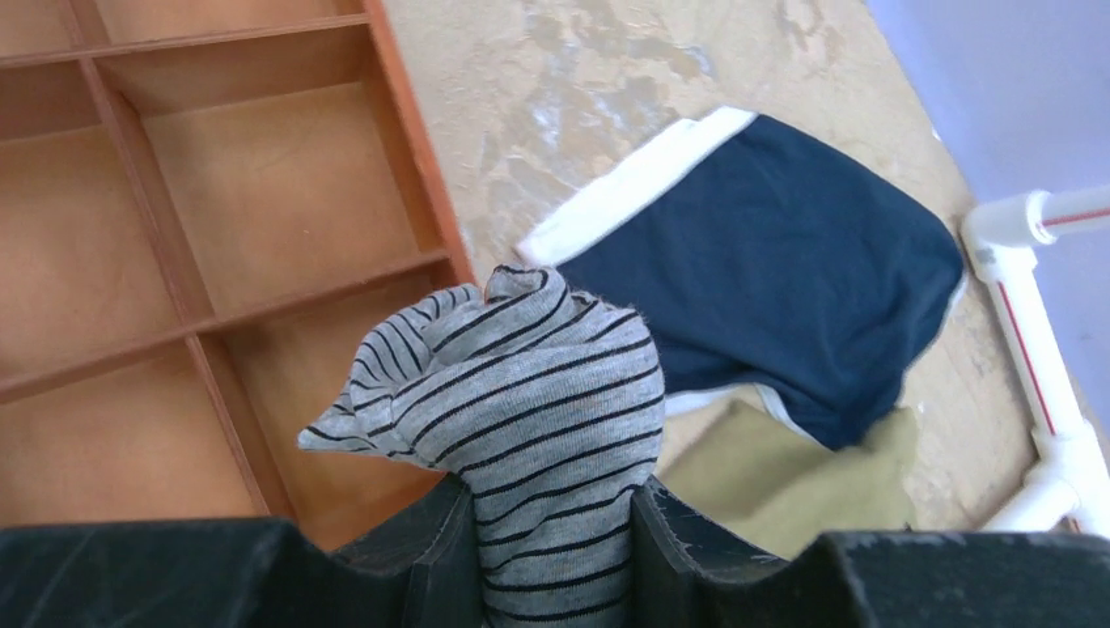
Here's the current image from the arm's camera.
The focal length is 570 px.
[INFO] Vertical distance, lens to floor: 24.6 centimeters
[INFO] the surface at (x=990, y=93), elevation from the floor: 3.0 centimeters
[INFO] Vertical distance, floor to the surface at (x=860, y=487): 4.2 centimeters
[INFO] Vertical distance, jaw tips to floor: 10.9 centimeters
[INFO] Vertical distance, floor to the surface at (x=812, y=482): 3.7 centimeters
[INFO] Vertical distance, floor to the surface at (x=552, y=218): 0.0 centimeters
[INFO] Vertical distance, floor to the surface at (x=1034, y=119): 4.4 centimeters
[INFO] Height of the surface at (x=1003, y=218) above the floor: 3.0 centimeters
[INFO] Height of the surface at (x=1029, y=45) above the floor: 5.8 centimeters
